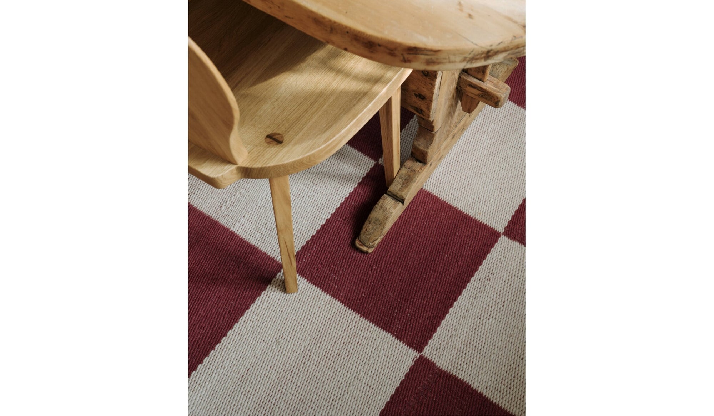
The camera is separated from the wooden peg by 138 cm.
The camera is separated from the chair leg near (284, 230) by 131 cm.
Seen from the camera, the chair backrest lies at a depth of 96 cm.
